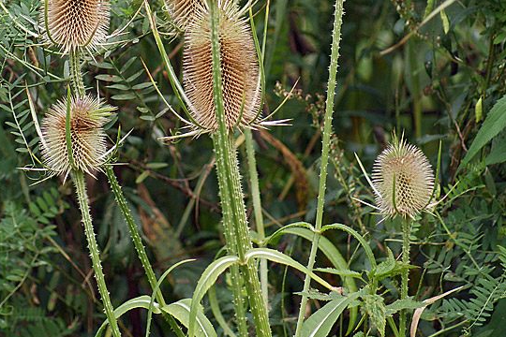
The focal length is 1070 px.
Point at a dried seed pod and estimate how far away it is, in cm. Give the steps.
Location: (230, 70)
Edges: (221, 4), (228, 129)
Size in the image = sqrt((228 - 221)^2 + (129 - 4)^2) = 125 px
Actual size ≈ 7.5 cm
Depth = focal length * actual size / size in the image = 1070 * 7.5 / 125 = 64.2 cm
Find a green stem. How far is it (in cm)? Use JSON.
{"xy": [323, 150], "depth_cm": 63.0}
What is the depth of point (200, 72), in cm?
63.9
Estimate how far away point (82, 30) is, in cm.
61.5
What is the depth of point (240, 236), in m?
0.599
